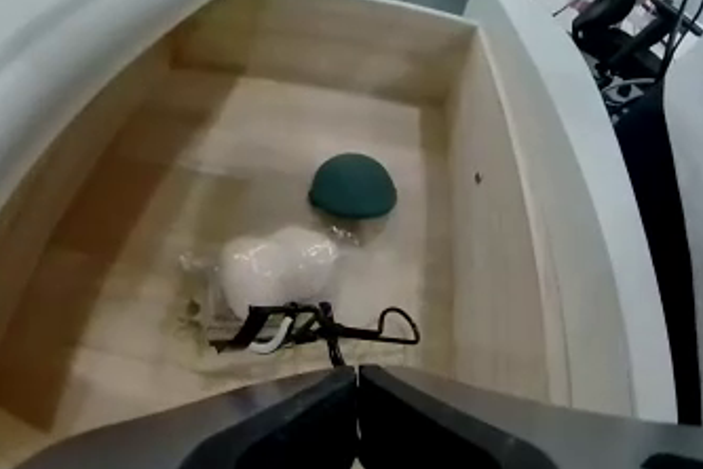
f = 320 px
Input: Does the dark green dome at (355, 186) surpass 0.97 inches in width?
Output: Yes
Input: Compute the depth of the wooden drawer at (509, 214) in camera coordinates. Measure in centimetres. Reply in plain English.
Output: Along the camera's viewing axis, the wooden drawer at (509, 214) is 14.2 centimetres out.
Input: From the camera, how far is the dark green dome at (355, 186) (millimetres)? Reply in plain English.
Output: In this image, the depth of the dark green dome at (355, 186) is roughly 207 millimetres.
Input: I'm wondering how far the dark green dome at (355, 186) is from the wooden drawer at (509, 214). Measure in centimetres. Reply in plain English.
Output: The actual distance between the wooden drawer at (509, 214) and the dark green dome at (355, 186) is close to 9.9 centimetres.
